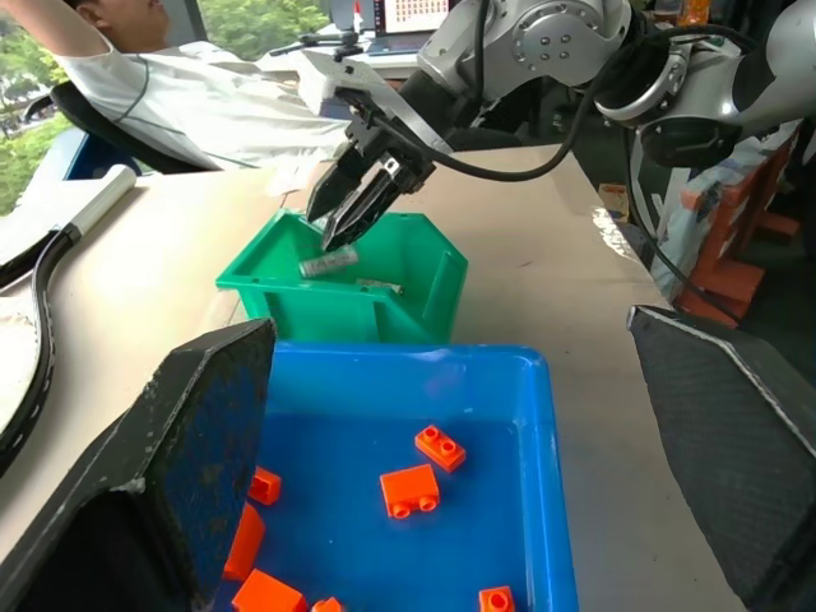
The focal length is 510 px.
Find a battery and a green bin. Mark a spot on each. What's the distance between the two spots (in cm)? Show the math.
Battery: at (310, 268), depth ≈ 43.5 cm
Green bin: at (403, 251), depth ≈ 42.7 cm
Difference across the image ≈ 8.1 cm
Depth difference = 43.5 - 42.7 = 0.8 cm
Straight-line distance = √(difference across the image² + depth difference²) = √(8.1² + 0.8²) = 8.1 cm
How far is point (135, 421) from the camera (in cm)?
6.3
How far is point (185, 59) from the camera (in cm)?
96.8
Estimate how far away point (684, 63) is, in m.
0.33
